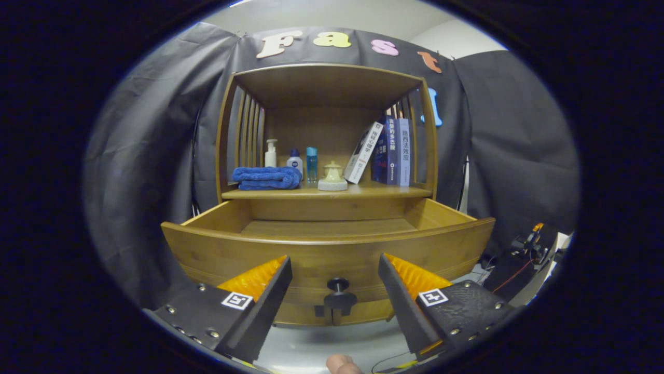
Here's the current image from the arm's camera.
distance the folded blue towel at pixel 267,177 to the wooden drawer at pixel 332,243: 30.6 cm
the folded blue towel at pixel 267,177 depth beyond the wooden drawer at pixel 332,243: 24.0 cm
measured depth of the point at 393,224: 46.5 cm
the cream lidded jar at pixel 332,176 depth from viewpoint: 41.3 cm
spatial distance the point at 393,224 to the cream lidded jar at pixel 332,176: 23.7 cm
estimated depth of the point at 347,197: 37.6 cm
